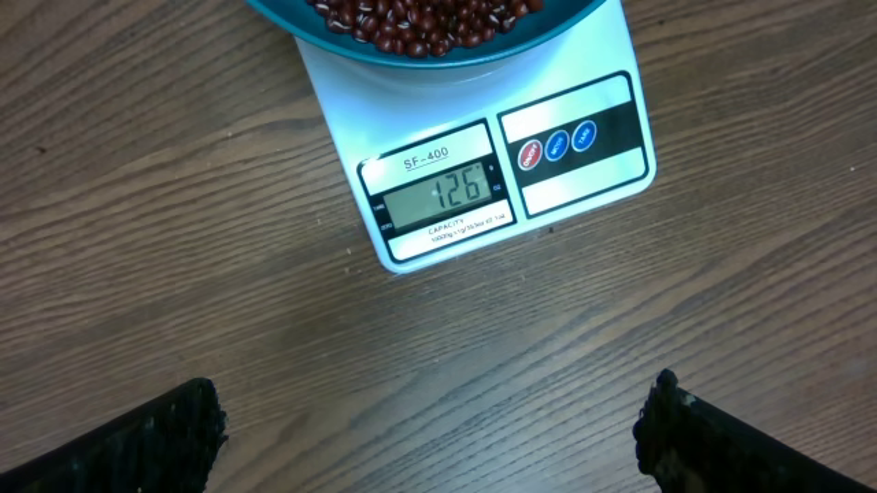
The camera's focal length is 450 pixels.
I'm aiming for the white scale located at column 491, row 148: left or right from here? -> right
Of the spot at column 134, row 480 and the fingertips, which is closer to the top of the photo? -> the fingertips
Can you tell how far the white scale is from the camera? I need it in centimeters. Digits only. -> 22.2
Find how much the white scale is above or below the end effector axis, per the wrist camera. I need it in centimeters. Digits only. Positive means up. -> 1.9
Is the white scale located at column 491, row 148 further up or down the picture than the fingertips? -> up
